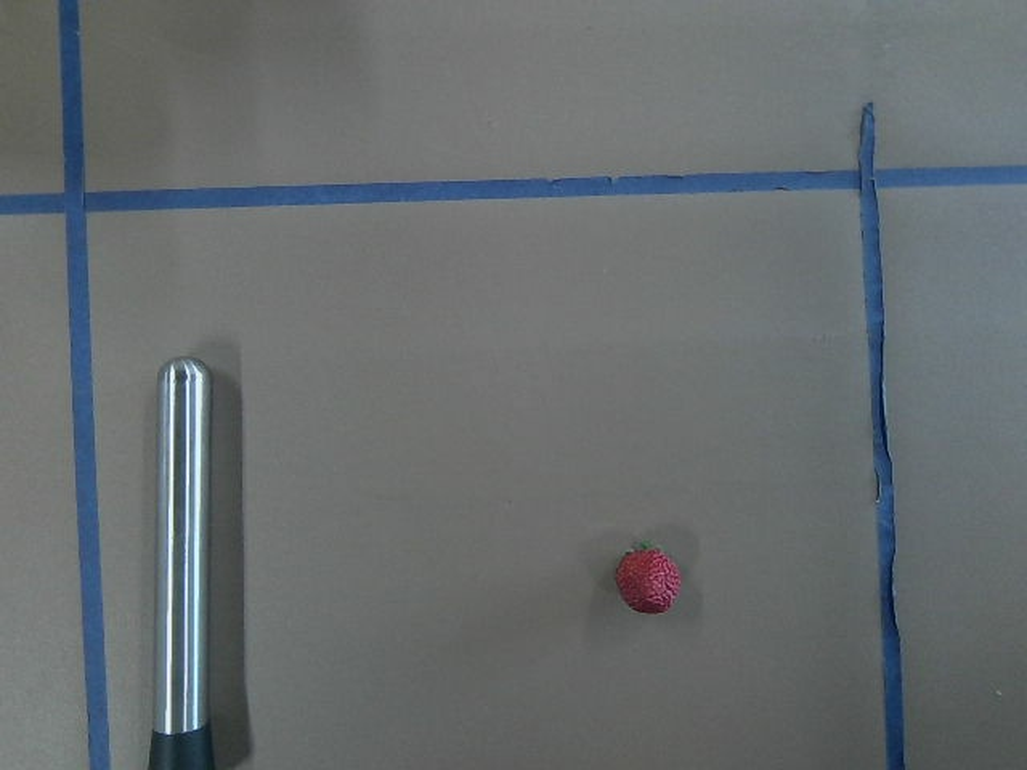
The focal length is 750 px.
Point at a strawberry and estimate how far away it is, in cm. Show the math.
Position in the image: (647, 573)
Opposite edges: (624, 556), (672, 603)
Size in pixels = sqrt((672 - 624)**2 + (603 - 556)**2) = 67 px
True size ~ 3.1 cm
Distance = focal length * true size / size in pixels = 750 * 3.1 / 67 = 34.7 cm
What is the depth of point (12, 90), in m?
0.361
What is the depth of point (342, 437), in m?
0.370
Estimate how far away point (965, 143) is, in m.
0.390
